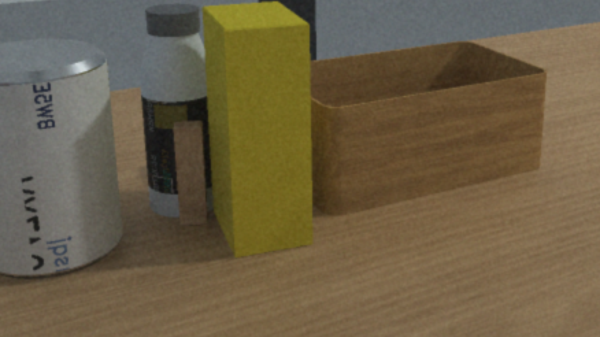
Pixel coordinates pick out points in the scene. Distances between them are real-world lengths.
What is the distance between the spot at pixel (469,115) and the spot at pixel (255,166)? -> 154 millimetres
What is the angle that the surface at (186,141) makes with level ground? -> 90°
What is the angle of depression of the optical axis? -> 23°
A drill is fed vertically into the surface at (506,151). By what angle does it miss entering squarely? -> 90°
